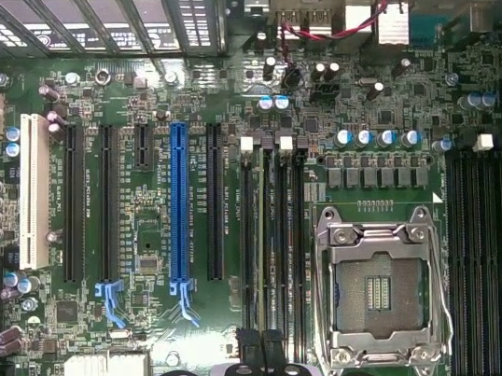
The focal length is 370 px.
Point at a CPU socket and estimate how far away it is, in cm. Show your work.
Pixel: (385, 316)
Endpoints: (382, 223), (383, 365)
Size in pixels = sqrt((383 - 382)^2 + (365 - 223)^2) = 142 px
Real size: about 8.3 cm
Distance = focal length * real size / size in pixels = 370 * 8.3 / 142 = 21.6 cm
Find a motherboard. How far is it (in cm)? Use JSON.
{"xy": [300, 195], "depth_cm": 21.6}
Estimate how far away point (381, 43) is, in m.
0.194
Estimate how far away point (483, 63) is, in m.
0.225
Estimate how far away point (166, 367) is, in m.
0.213
